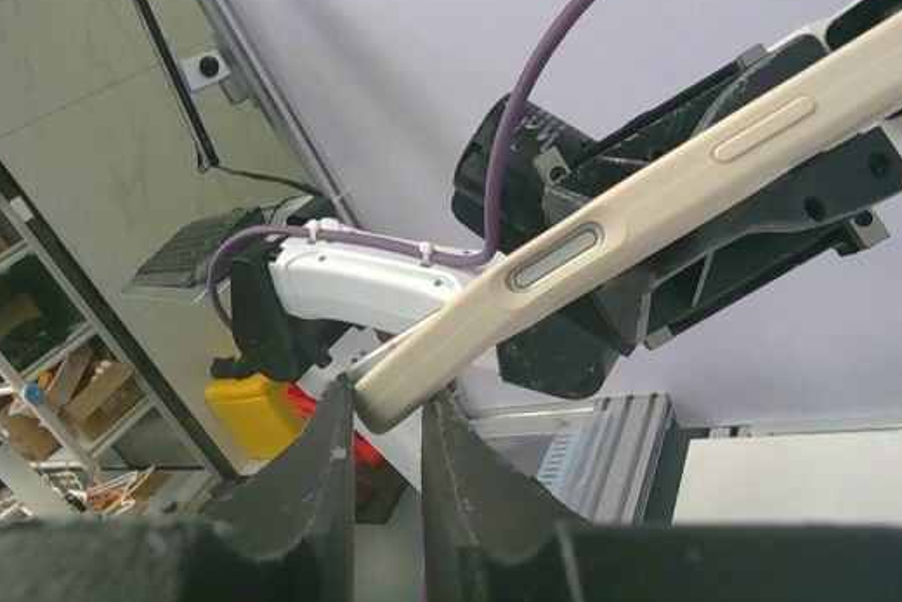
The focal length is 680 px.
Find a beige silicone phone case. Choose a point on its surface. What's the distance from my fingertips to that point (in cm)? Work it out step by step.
Where the fingertips would meet: at (394, 395), depth: about 14.9 cm
Beige silicone phone case: at (897, 63), depth: about 10.5 cm
Forward = object depth - fingertip depth = 10.5 - 14.9 = -4.4 cm
Right of the fingertips: about 7.9 cm
Down from the fingertips: about -5.7 cm
Total distance = sqrt(forward^2 + right^2 + down^2) = sqrt((-4.4)^2 + 7.9^2 + (-5.7)^2) = 10.7 cm
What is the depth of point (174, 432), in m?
2.77
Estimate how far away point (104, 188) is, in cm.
253.4
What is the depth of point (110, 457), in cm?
274.6
